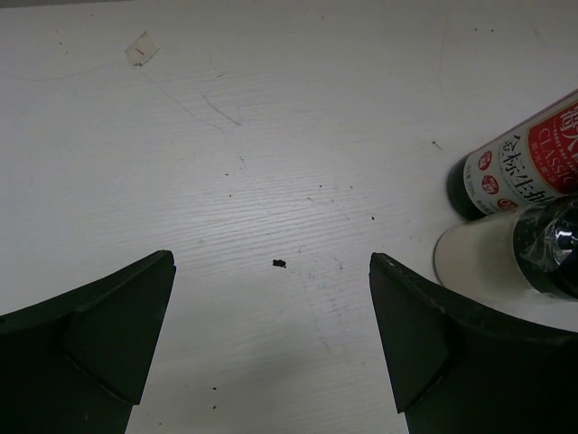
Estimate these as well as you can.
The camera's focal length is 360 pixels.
Prompt: From this vantage point, how far off is point (106, 222)? Use a full sentence.
Response: As far as I can tell, point (106, 222) is 26.6 cm from the camera.

Prompt: From this vantage point, how far off is point (358, 256)? Use a full sentence.
Response: As far as I can tell, point (358, 256) is 28.4 cm from the camera.

Prompt: From this vantage point, how far off is point (522, 20)? Use a full sentence.
Response: As far as I can tell, point (522, 20) is 35.3 cm from the camera.

Prompt: From this vantage point, how far off is point (228, 338)? Use a full sentence.
Response: As far as I can tell, point (228, 338) is 26.0 cm from the camera.

Prompt: From this vantage point, how far off is point (405, 133)? Use a full sentence.
Response: As far as I can tell, point (405, 133) is 31.1 cm from the camera.

Prompt: From this vantage point, how far off is point (545, 180)? Use a full sentence.
Response: As far as I can tell, point (545, 180) is 21.4 cm from the camera.

Prompt: What's the depth to point (79, 265)? Tell me briefly.
Response: The range from the camera to point (79, 265) is 25.8 cm.

